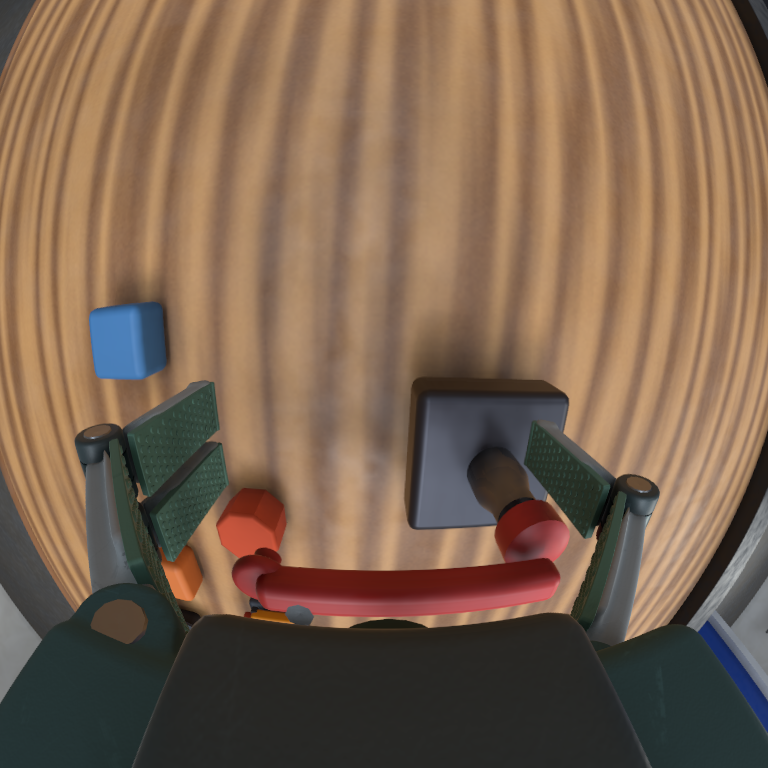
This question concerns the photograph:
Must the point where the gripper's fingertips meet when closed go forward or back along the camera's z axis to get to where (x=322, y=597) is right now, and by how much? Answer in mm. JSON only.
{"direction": "back", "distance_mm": 59}

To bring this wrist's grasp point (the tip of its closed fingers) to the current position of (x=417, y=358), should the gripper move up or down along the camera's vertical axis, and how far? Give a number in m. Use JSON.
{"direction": "up", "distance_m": 0.050}

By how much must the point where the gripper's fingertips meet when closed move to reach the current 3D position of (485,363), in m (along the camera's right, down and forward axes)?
(0.087, -0.046, 0.101)

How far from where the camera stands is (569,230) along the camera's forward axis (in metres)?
0.24

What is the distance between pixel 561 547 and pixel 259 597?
14.1 cm

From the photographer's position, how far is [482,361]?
10.76 inches

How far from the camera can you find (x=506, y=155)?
0.23 metres

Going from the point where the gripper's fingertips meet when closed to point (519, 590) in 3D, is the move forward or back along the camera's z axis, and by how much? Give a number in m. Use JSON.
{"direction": "back", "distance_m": 0.056}

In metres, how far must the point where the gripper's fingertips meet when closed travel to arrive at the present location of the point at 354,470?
0.13

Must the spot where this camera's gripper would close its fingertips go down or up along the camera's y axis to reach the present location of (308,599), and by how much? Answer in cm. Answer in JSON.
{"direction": "down", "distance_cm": 5.3}

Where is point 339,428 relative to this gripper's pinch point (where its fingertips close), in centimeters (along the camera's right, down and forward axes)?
(-3.2, 0.7, 11.2)

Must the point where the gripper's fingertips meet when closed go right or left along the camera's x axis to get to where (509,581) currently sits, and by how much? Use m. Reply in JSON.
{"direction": "right", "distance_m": 0.055}

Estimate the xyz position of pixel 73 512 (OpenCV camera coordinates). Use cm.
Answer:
(-41.6, 17.2, 31.1)

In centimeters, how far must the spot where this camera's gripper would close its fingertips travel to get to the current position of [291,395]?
12.6

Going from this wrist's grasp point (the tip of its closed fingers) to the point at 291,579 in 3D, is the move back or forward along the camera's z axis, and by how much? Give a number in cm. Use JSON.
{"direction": "back", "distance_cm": 5.5}

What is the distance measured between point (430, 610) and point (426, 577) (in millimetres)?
14

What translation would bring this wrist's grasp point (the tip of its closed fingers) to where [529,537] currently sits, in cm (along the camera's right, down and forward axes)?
(7.3, 4.2, -3.1)

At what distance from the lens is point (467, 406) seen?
212 mm

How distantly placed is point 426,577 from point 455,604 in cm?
1.7

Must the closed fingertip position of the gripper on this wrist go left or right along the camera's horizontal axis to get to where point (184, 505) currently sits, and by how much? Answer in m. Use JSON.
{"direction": "left", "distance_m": 0.083}
